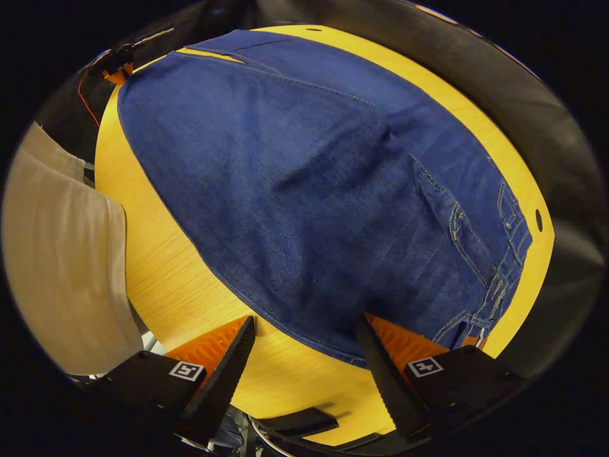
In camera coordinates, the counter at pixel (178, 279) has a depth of 13.3 centimetres.
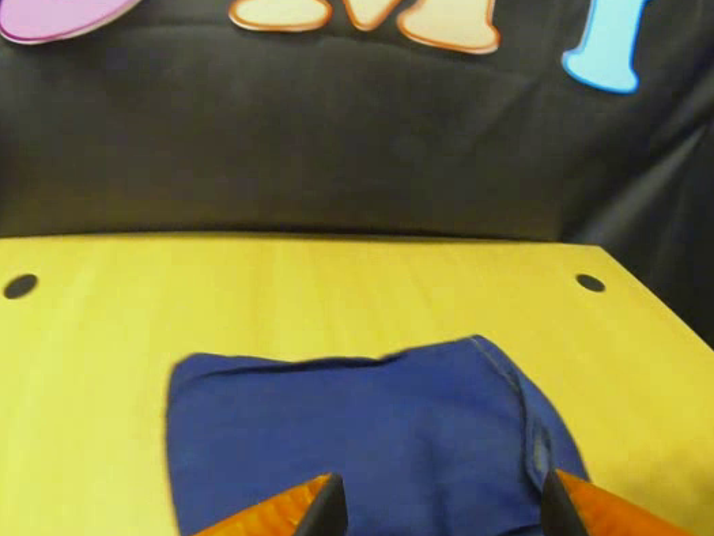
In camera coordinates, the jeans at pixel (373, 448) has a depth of 27.2 centimetres.
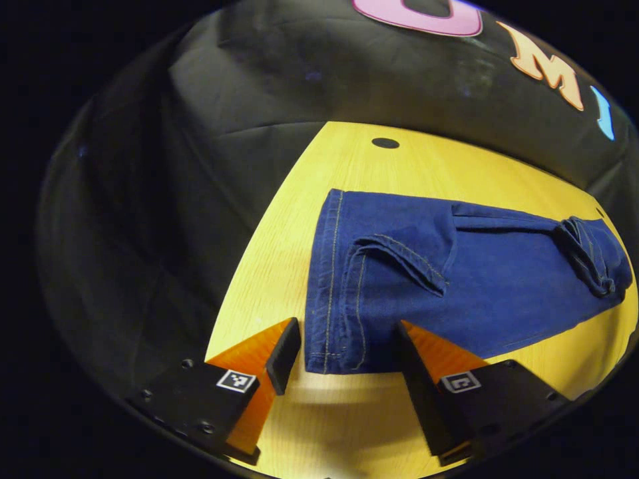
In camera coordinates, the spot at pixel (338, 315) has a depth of 13.3 centimetres.
